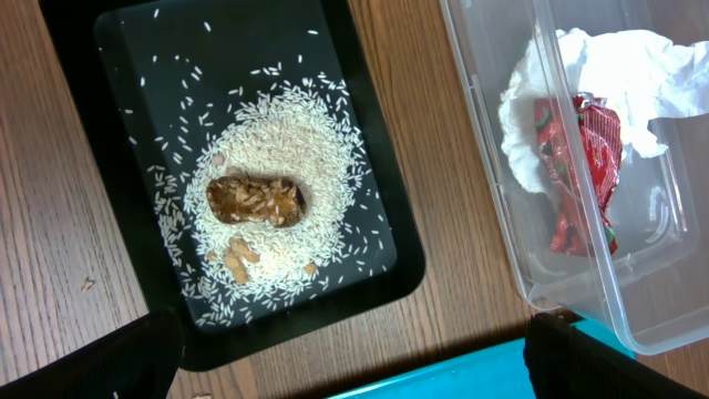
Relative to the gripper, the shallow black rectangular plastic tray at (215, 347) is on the left.
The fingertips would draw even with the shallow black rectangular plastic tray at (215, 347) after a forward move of 12.0 cm.
